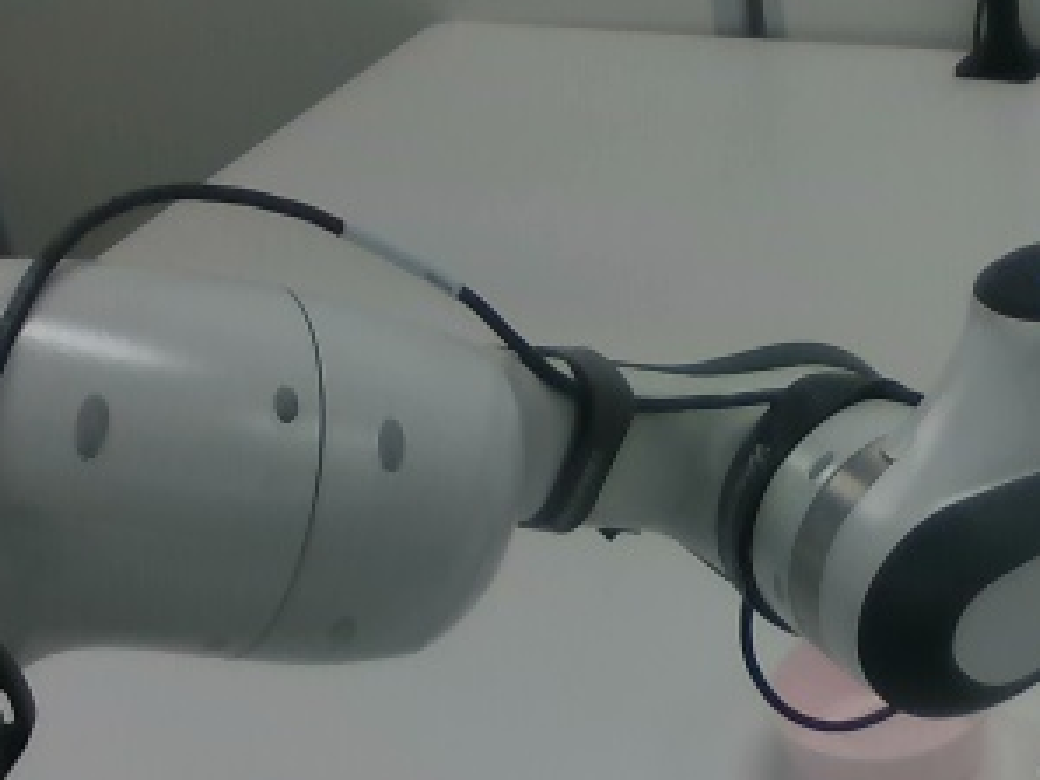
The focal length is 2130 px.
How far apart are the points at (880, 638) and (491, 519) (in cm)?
16.4
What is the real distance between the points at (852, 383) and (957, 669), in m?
0.126
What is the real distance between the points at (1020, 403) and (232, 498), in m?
0.281
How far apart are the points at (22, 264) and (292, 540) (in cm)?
10.2
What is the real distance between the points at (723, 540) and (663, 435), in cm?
4.7
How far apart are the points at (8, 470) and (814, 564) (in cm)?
29.3
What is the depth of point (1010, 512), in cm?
70.9
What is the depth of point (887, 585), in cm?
70.7
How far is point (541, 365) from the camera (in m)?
0.730
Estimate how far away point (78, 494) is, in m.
0.542
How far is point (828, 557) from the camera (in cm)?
72.6
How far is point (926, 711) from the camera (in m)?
0.740
